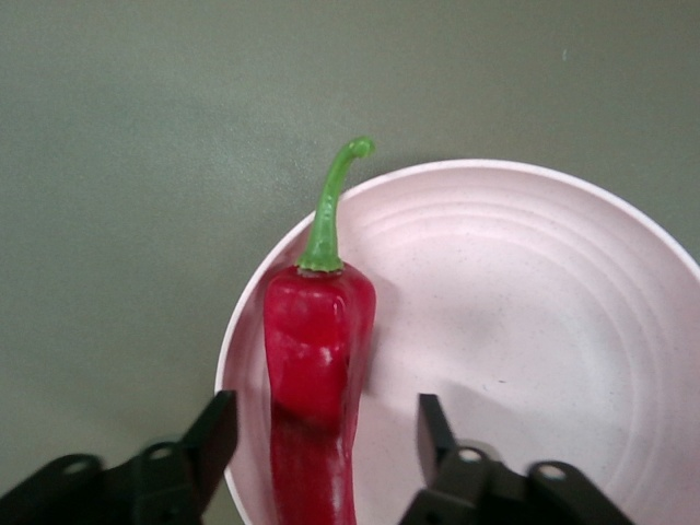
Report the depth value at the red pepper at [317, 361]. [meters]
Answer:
I'd estimate 0.152 m.
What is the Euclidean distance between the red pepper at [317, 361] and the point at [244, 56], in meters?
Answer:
They're about 0.137 m apart.
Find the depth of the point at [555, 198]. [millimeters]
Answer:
Looks like 157 mm.
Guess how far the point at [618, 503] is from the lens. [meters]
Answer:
Its depth is about 0.171 m.
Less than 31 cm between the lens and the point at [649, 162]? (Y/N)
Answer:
Y
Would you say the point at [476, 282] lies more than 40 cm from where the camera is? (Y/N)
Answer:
N
